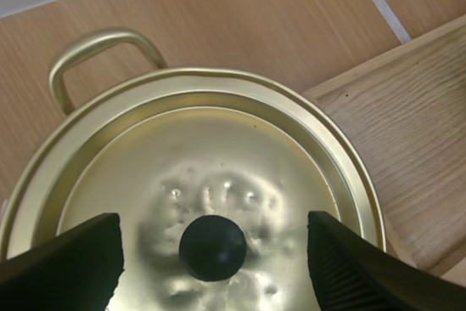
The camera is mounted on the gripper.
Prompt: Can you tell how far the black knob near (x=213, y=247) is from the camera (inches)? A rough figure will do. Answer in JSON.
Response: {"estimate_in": 5}

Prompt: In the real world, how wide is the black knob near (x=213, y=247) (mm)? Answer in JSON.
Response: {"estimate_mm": 26}

